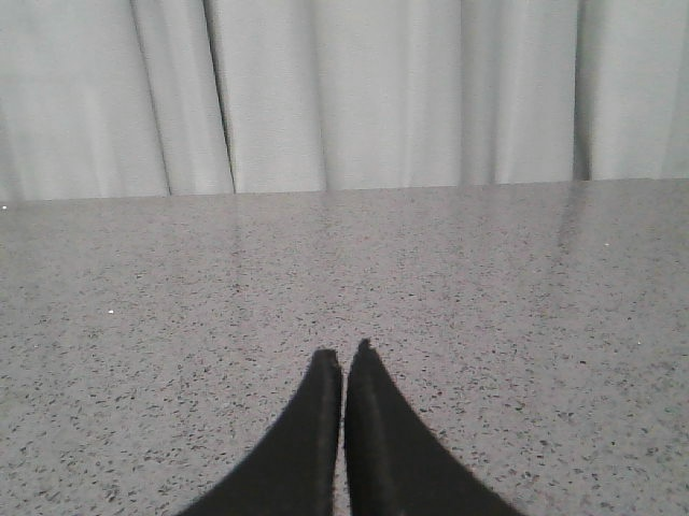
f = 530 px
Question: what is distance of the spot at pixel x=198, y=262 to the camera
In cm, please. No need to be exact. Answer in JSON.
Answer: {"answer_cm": 43}

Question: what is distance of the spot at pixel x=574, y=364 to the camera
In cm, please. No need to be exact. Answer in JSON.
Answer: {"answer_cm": 29}

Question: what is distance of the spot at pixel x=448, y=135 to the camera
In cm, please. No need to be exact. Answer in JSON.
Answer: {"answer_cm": 60}

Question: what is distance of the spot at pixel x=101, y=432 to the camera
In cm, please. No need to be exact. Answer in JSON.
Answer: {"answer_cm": 25}

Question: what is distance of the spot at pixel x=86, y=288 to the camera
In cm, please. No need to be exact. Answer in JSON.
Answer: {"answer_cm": 39}

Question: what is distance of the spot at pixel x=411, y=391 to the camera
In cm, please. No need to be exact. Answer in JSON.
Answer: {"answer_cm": 27}

